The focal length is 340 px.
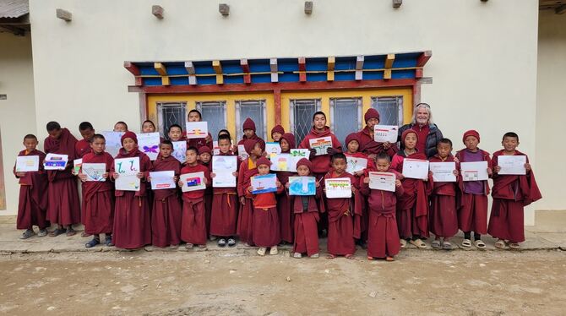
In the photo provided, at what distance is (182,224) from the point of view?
4.61 metres

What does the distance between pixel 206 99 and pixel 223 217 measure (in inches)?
86.4

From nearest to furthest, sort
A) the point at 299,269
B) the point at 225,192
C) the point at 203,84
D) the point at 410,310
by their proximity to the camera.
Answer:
the point at 410,310 → the point at 299,269 → the point at 225,192 → the point at 203,84

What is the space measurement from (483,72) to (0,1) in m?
8.16

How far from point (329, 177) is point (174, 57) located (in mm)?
3299

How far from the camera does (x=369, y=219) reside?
418 centimetres

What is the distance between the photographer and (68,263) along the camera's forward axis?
435cm

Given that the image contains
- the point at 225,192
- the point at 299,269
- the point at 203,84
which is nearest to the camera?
the point at 299,269

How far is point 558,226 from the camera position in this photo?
17.9 ft

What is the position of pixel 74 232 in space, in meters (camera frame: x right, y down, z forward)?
(-3.30, 1.19, 5.46)

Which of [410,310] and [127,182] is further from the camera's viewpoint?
[127,182]

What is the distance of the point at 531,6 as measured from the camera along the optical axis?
5.23 metres

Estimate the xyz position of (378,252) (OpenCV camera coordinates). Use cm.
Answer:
(113, 112, 408)

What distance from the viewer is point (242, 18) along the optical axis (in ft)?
18.1

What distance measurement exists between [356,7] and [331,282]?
13.6 feet

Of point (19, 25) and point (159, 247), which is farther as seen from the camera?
point (19, 25)

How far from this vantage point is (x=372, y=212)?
411cm

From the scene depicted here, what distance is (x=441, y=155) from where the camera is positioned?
4.34m

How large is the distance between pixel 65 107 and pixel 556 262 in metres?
7.34

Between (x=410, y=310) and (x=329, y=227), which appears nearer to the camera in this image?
(x=410, y=310)

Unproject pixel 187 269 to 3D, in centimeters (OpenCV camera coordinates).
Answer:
(-110, 130, 399)

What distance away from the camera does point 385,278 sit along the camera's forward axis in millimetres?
3627

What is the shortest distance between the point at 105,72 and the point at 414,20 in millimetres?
5026
